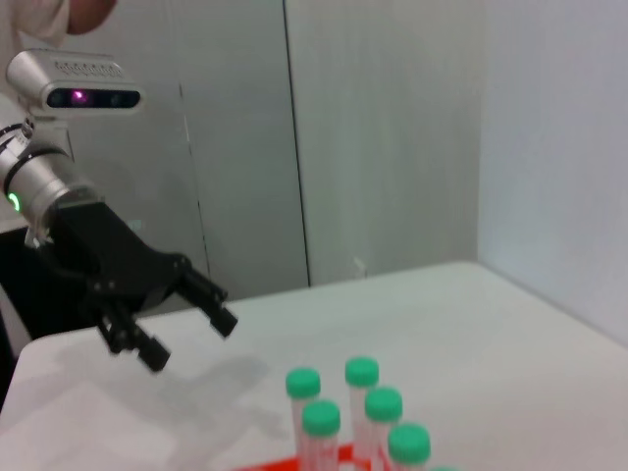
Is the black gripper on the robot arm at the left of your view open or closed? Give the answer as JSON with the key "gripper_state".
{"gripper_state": "open"}
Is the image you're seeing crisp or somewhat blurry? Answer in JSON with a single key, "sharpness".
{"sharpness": "somewhat blurry"}
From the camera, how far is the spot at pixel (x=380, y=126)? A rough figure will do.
Its depth is about 53 in.
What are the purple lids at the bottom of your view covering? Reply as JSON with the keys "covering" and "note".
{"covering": "clear, tube-like containers", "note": "The lids are green, not purple."}
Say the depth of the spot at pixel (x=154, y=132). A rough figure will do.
I'd say 67 in.
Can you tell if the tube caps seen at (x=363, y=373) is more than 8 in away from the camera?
yes
